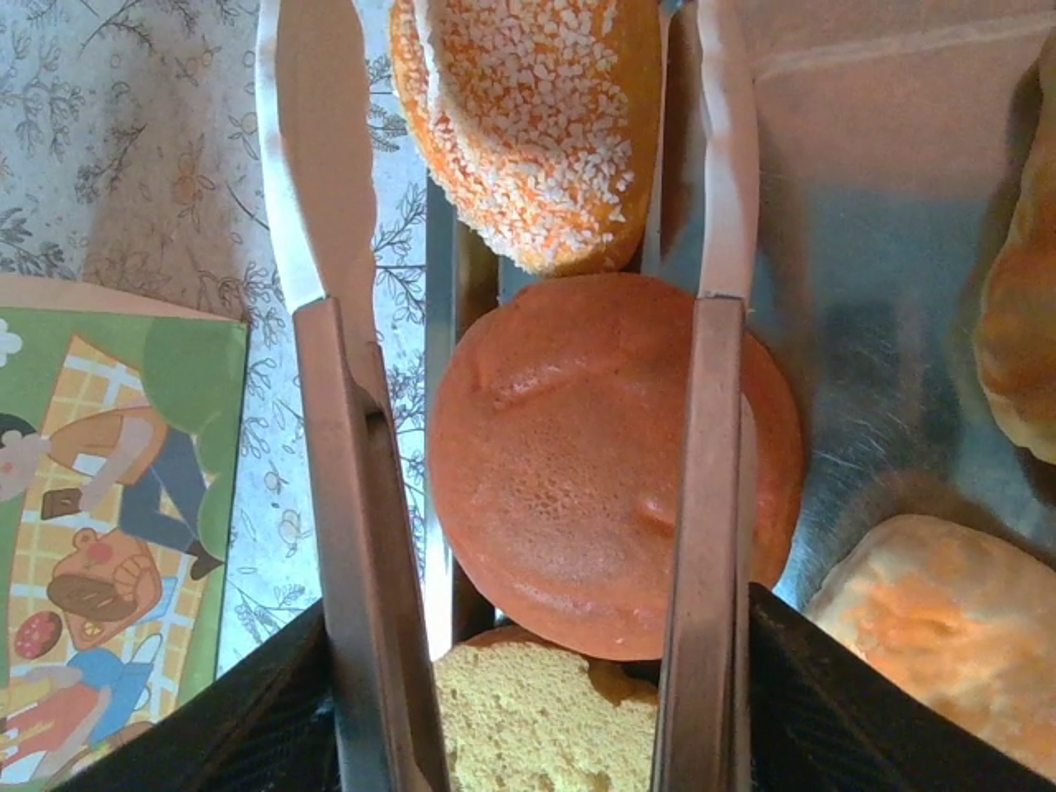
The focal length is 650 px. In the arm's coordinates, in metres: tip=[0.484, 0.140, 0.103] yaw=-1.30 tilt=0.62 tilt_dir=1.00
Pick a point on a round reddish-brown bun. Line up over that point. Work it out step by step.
Round reddish-brown bun: pixel (611, 461)
Going straight down, the gripper lands at: (624, 553)
Gap right in the image ≈ -0.003 m
Gap up in the image ≈ 0.019 m
Image right, in the arm's axes = (cos(yaw), sin(yaw)) = (cos(-1.30), sin(-1.30)) = (0.267, -0.964)
Image up, in the arm's axes = (-sin(yaw), cos(yaw)) = (0.964, 0.267)
Move = gap right × image right + gap up × image up = -0.003 × (0.267, -0.964) + 0.019 × (0.964, 0.267) = (0.018, 0.008) m
Target = tip + move = (0.484, 0.140) + (0.018, 0.008) = (0.502, 0.148) m
Distance to move = √(0.018² + 0.008²) = 0.01970 m
Lined up before moving (within 0.02 m)? 0.01970 < 0.02, so yes
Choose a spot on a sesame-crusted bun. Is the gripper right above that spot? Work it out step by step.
Sesame-crusted bun: pixel (528, 116)
Going straight down, the gripper lands at: (624, 553)
Gap right in the image ≈ -0.020 m
Gap up in the image ≈ 0.093 m
Image right, in the arm's axes = (cos(yaw), sin(yaw)) = (cos(-1.30), sin(-1.30)) = (0.267, -0.964)
Image up, in the arm's axes = (-sin(yaw), cos(yaw)) = (0.964, 0.267)
Move = gap right × image right + gap up × image up = -0.020 × (0.267, -0.964) + 0.093 × (0.964, 0.267) = (0.084, 0.044) m
Target = tip + move = (0.484, 0.140) + (0.084, 0.044) = (0.568, 0.184) m
Distance to move = √(0.084² + 0.044²) = 0.095 m
Lined up (within 0.02 m)? 0.095 ≥ 0.02, so no
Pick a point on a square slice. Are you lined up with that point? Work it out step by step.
Square slice: pixel (545, 720)
Going straight down, the gripper lands at: (624, 553)
Gap right in the image ≈ -0.030 m
Gap up in the image ≈ -0.052 m
Image right, in the arm's axes = (cos(yaw), sin(yaw)) = (cos(-1.30), sin(-1.30)) = (0.267, -0.964)
Image up, in the arm's axes = (-sin(yaw), cos(yaw)) = (0.964, 0.267)
Move = gap right × image right + gap up × image up = -0.030 × (0.267, -0.964) + (-0.052) × (0.964, 0.267) = (-0.058, 0.015) m
Target = tip + move = (0.484, 0.140) + (-0.058, 0.015) = (0.426, 0.155) m
Distance to move = √((-0.058)² + 0.015²) = 0.060 m
Lined up (within 0.02 m)? 0.060 ≥ 0.02, so no
